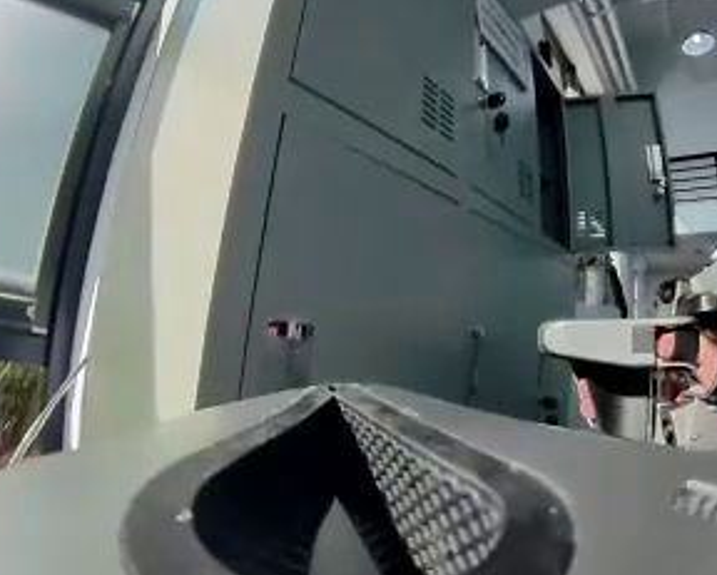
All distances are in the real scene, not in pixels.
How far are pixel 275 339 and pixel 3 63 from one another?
3.160 feet

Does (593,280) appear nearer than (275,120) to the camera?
No

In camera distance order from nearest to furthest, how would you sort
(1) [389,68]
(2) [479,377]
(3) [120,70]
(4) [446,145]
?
(1) [389,68] < (4) [446,145] < (2) [479,377] < (3) [120,70]

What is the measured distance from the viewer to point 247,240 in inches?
9.44

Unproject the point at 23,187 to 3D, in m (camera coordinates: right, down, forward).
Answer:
(-0.753, -0.193, 0.641)

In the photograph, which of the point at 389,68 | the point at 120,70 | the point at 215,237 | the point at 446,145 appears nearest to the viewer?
the point at 215,237

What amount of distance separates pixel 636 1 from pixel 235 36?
5.998m

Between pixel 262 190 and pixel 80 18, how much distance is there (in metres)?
0.932

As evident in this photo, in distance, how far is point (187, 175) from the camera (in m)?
0.293

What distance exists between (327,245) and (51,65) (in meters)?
0.915

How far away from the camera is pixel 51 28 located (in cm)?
60.0

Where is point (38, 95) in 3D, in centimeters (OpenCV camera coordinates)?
(-74.8, -41.8, 62.2)

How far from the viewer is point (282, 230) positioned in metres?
0.259

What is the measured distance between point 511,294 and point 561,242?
1.482 feet

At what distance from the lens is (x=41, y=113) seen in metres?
0.635

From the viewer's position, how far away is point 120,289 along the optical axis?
402 millimetres

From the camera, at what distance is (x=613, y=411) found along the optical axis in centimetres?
26.9

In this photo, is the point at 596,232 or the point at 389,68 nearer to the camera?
the point at 389,68

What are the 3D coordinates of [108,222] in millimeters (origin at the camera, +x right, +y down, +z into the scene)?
(-501, -114, 654)

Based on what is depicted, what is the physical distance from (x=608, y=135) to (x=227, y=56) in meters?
0.956

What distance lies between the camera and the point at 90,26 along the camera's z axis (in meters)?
0.660

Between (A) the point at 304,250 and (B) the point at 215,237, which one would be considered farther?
(A) the point at 304,250

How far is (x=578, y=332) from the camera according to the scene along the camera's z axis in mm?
246
